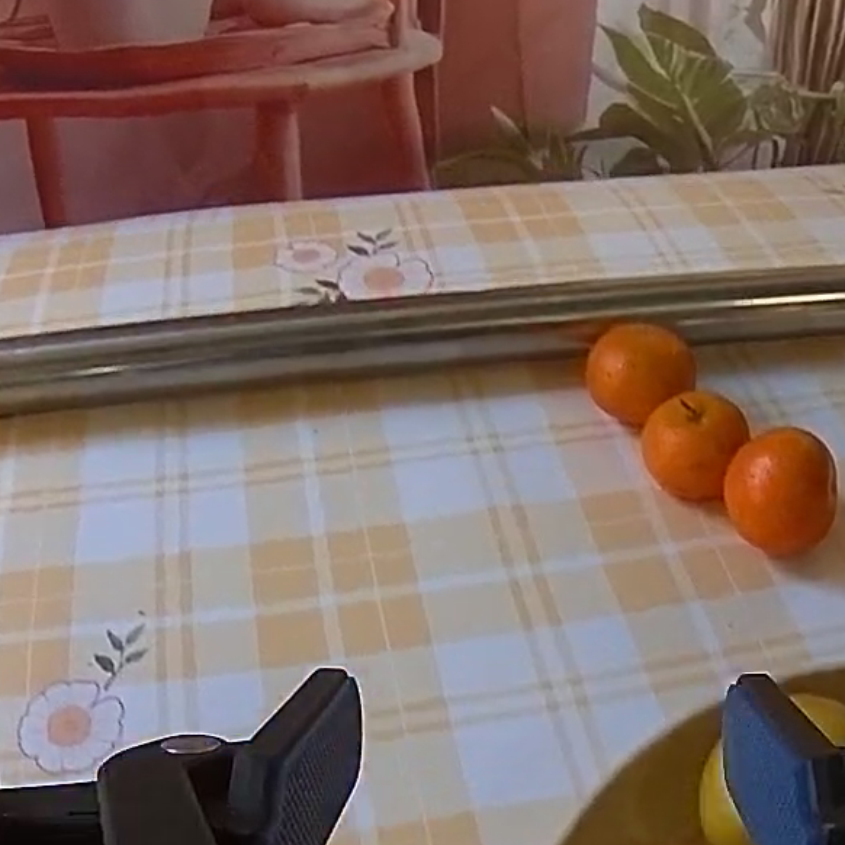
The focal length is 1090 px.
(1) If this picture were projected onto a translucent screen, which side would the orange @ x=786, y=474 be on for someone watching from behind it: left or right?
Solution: left
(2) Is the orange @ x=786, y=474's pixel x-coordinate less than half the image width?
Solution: no
